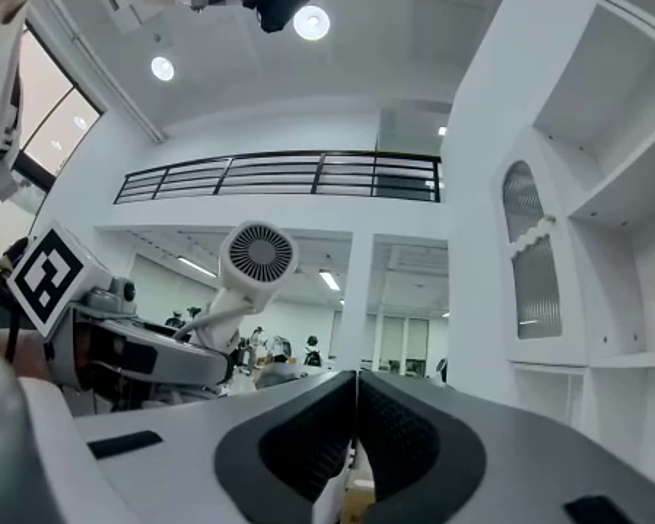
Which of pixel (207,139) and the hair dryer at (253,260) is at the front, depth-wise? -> The hair dryer at (253,260)
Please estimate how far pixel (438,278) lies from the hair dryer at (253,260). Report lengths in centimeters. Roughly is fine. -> 379 cm
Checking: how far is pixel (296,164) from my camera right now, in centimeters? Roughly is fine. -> 299 cm
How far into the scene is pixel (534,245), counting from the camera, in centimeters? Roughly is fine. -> 43 cm
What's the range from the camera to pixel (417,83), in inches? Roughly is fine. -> 114 in
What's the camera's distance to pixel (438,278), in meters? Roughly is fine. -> 3.44 m
